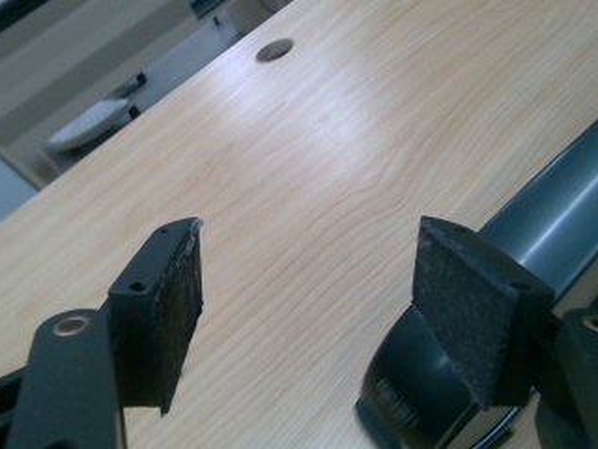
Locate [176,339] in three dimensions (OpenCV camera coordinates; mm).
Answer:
(-25, 24, 82)

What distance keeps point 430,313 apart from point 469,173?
0.206 m

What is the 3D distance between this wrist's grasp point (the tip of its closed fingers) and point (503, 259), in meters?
0.049

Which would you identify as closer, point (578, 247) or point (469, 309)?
point (469, 309)

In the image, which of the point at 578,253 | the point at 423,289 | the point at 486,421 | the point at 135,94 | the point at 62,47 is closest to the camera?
the point at 423,289

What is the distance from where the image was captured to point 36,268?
1.232 feet

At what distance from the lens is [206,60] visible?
74.89 inches

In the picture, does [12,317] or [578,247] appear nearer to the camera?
[578,247]

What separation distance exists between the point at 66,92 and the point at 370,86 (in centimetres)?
122.8

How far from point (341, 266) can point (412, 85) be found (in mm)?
188

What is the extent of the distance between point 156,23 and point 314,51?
3.658 feet

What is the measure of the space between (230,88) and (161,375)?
17.17 inches

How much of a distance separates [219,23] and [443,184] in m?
2.214

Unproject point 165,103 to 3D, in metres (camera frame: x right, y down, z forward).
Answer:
(-0.170, -0.153, 0.499)

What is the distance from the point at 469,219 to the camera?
25.9cm

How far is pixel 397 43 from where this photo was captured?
406mm

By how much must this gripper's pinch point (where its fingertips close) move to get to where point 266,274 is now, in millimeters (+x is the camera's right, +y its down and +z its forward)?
(-24, 28, 169)

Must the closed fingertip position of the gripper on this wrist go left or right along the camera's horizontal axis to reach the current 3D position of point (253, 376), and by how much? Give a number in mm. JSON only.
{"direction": "left", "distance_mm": 28}

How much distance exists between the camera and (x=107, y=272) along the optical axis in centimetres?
33.8

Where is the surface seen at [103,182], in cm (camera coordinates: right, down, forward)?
(-21.7, -4.7, 43.1)

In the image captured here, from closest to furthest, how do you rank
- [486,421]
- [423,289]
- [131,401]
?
[131,401]
[423,289]
[486,421]

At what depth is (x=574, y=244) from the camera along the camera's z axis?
14.2 centimetres

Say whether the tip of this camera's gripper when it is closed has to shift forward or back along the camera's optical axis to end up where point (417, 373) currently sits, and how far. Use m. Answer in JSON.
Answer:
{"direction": "forward", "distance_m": 0.035}

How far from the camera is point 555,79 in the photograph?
1.010ft

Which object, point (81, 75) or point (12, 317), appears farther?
point (81, 75)

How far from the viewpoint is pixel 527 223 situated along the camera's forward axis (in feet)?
0.480

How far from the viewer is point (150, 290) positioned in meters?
0.069
